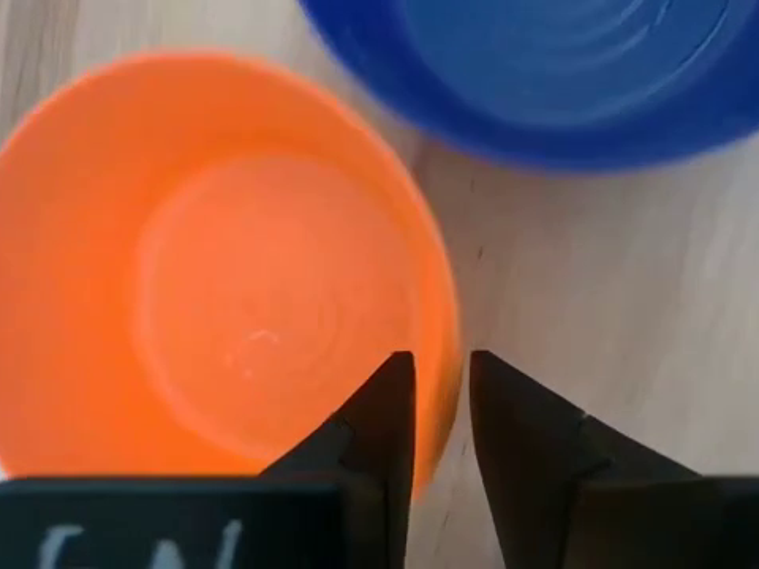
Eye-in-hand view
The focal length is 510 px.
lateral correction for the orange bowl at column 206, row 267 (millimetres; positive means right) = -67
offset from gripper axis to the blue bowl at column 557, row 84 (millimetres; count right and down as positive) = (30, -60)
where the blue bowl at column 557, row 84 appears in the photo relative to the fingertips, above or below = above
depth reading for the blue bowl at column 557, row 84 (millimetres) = 130
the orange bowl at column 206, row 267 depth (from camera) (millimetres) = 153
